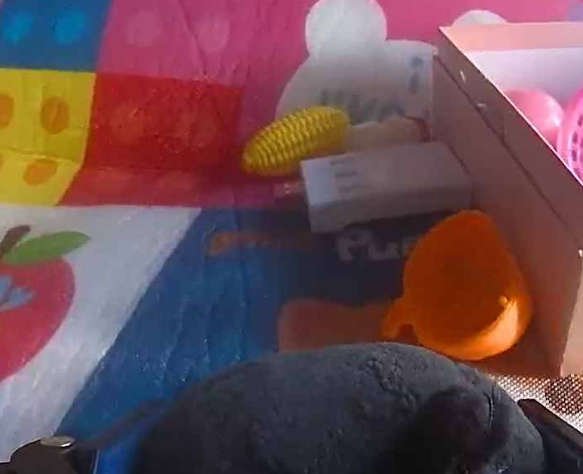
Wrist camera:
(1) Tell me how far into the scene the spot at pixel (349, 16) sits, measured from the camera. (Unit: cm) Just the number.
Solution: 35.4
(2) Which of the spot at pixel (163, 383) and the plush at pixel (338, 456) is the camera farther from?
Solution: spot at pixel (163, 383)
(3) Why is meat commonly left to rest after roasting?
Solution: Resting allows the juices to redistribute, so that less liquid is lost when the meat is carved.
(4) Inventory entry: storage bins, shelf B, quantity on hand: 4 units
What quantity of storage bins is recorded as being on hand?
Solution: 4 units
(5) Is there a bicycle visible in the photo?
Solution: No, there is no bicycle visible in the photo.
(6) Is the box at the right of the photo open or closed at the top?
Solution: Open
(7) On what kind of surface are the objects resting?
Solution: A colourful printed play mat
